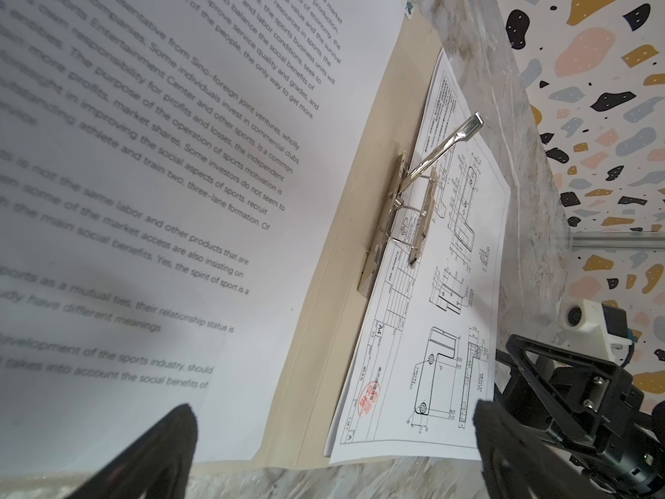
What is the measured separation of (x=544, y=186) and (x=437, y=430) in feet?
1.39

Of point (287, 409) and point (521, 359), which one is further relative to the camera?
point (521, 359)

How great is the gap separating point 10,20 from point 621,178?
0.74 metres

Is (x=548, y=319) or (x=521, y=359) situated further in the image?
(x=548, y=319)

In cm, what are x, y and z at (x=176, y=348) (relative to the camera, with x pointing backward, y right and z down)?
(-11.9, -6.6, 4.0)

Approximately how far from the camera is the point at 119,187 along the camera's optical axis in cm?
10.5

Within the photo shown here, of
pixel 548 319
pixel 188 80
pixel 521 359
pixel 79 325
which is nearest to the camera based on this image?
pixel 79 325

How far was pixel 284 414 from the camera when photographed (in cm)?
15.4

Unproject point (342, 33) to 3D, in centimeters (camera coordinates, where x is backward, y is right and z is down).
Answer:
(-16.9, 0.6, -11.9)

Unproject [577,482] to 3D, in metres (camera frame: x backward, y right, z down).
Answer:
(-0.057, 0.053, 0.047)

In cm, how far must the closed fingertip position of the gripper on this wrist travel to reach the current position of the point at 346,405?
10.3

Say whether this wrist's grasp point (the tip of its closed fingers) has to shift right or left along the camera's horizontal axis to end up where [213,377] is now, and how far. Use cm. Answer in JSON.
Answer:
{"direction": "left", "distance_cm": 5.6}

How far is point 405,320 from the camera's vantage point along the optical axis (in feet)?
0.74

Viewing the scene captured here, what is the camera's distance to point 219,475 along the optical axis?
5.28 inches

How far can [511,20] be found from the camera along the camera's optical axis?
350mm

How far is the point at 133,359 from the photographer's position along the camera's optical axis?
0.358 feet

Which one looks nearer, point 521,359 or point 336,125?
point 336,125

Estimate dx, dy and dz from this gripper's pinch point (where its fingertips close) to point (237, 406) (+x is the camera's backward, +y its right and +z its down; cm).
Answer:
(-4.4, -4.8, 1.9)

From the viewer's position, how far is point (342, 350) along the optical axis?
0.594 ft

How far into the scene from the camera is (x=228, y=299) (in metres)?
0.13

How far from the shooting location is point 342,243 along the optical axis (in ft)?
0.58

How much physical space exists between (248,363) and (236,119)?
0.11 m

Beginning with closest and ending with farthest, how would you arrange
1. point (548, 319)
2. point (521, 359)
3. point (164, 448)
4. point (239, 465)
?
point (164, 448)
point (239, 465)
point (521, 359)
point (548, 319)

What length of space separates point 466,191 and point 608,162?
0.40 meters

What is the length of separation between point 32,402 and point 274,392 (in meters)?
0.09

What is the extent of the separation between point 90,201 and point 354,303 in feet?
0.46

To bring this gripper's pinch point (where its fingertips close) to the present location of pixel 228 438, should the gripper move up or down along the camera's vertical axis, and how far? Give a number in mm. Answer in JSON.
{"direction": "down", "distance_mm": 32}
